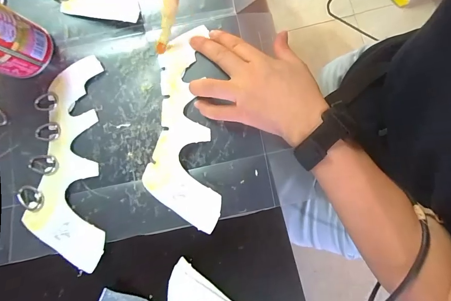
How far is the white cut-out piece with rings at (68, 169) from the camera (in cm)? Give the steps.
Opposite edges: (83, 57), (87, 272)
Physical size ≈ 22.6 cm
Apparent size = √((87 - 83)² + (272 - 57)²) = 215 px
Focal length ≈ 280 px
Depth = focal length · physical size / apparent size = 280 · 22.6 / 215 = 29.4 cm
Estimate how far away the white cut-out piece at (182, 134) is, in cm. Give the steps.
Opposite edges: (191, 29), (208, 234)
Physical size ≈ 21.9 cm
Apparent size = √((208 - 191)² + (234 - 29)²) = 206 px
Depth = focal length · physical size / apparent size = 280 · 21.9 / 206 = 29.8 cm
